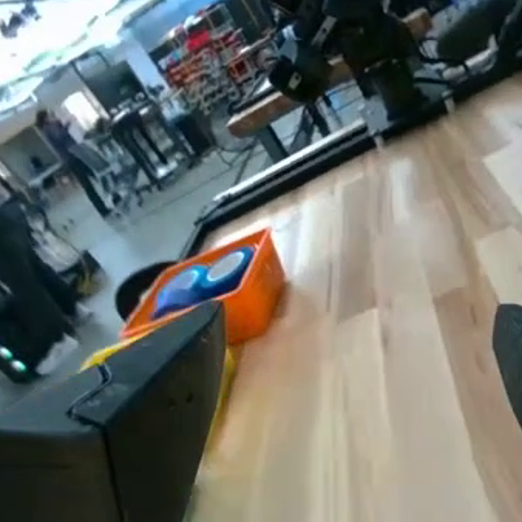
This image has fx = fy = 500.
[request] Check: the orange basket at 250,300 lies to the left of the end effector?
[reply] Yes
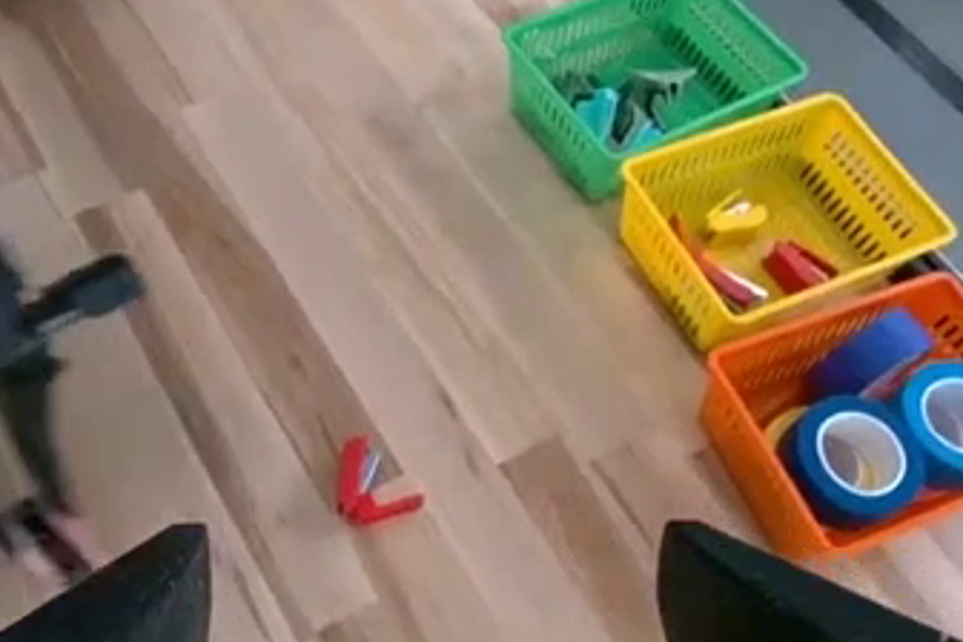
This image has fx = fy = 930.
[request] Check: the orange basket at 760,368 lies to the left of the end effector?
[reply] No
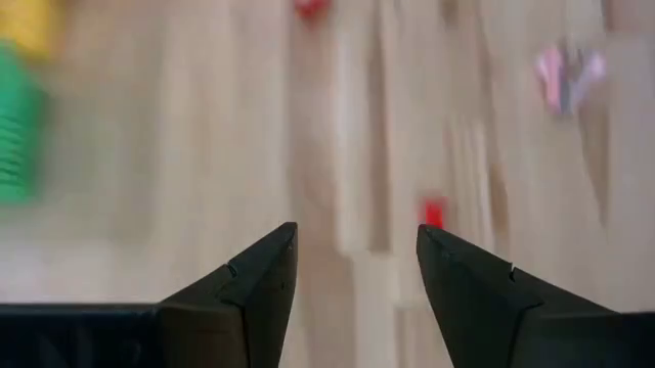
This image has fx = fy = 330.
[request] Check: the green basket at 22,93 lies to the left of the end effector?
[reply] Yes
